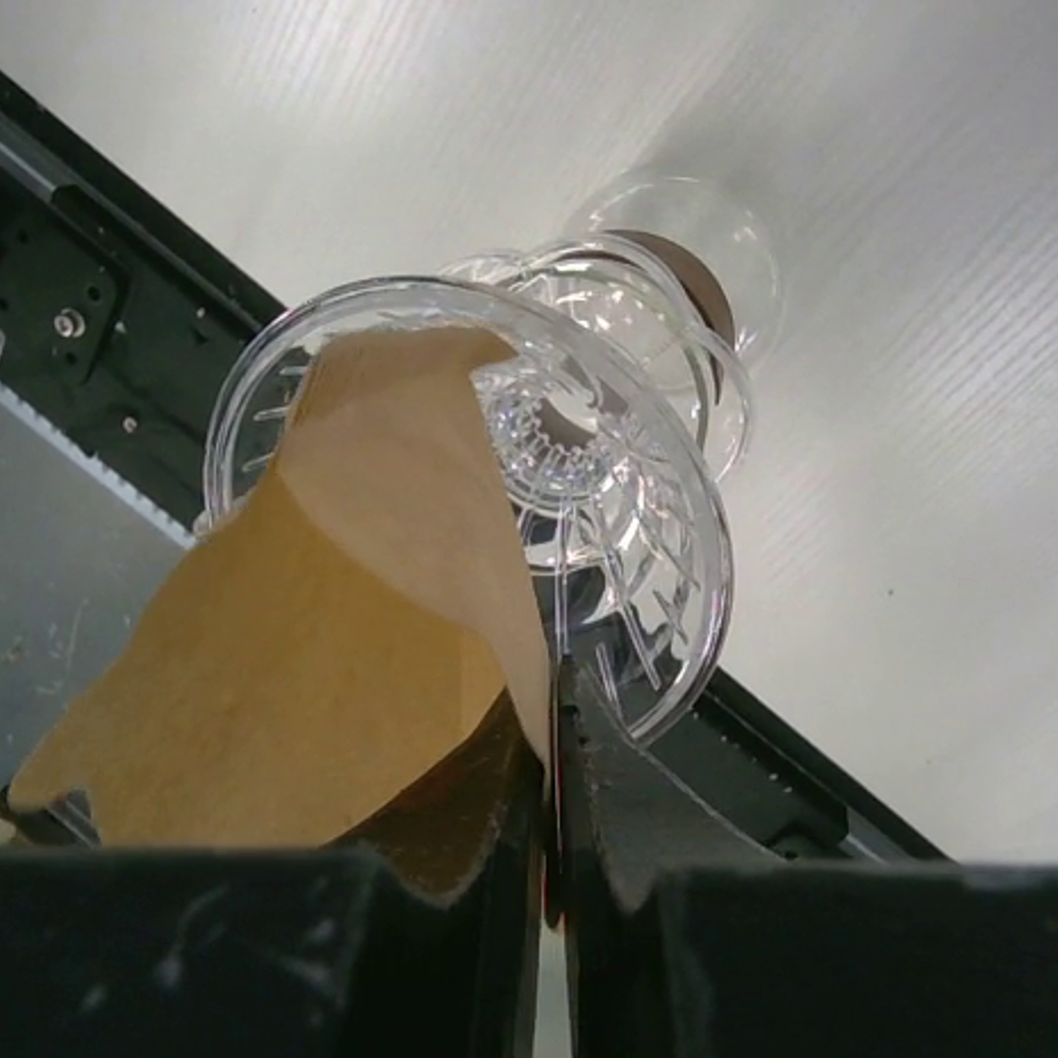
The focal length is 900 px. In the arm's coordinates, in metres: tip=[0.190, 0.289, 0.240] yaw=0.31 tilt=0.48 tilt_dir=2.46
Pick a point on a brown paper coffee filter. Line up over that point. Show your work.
Brown paper coffee filter: at (381, 522)
Spot straight below the gripper: (723, 344)
Offset right in the picture ≈ -0.023 m
Offset up in the picture ≈ 0.031 m, ignoring height (the point only appears below the landing spot because of the viewpoint)
Picture right, in the arm's axes = (cos(yaw), sin(yaw)) = (cos(0.31), sin(0.31)) = (0.952, 0.305)
Picture up, in the arm's axes = (-sin(yaw), cos(yaw)) = (-0.305, 0.952)
Move = offset right · picture right + offset up · picture up = -0.023 · (0.952, 0.305) + 0.031 · (-0.305, 0.952) = (-0.031, 0.022) m
Target = tip + move = (0.190, 0.289) + (-0.031, 0.022) = (0.159, 0.311) m
Distance to move = √((-0.031)² + 0.022²) = 0.038 m
Already lined up (within 0.02 m)? 0.038 ≥ 0.02, so no
